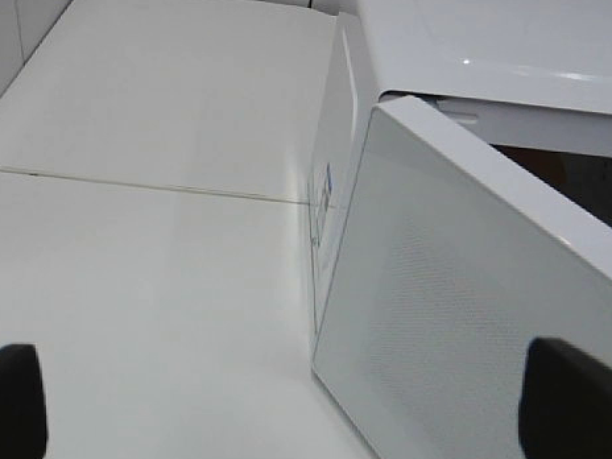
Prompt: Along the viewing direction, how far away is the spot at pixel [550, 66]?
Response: 0.439 m.

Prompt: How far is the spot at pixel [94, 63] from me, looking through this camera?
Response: 0.875 m.

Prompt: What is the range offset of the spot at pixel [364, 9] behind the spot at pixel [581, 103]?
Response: 0.082 m.

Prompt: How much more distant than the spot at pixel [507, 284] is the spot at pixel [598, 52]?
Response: 0.148 m.

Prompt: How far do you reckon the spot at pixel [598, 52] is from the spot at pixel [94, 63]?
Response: 0.647 m.

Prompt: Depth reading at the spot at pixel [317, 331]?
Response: 0.504 m.

